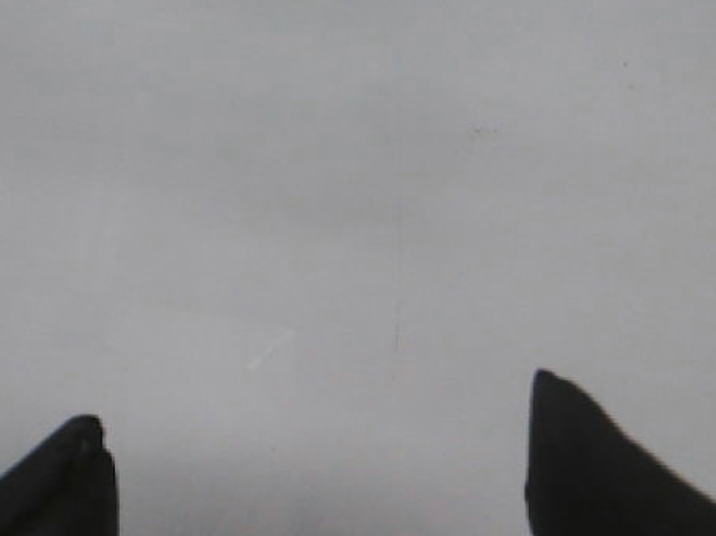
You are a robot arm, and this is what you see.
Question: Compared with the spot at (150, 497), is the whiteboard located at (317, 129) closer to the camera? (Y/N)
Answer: Y

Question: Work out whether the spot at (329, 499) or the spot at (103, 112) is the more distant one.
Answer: the spot at (329, 499)

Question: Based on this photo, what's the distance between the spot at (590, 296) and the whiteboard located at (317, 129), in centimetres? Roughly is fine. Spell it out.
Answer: thirteen centimetres

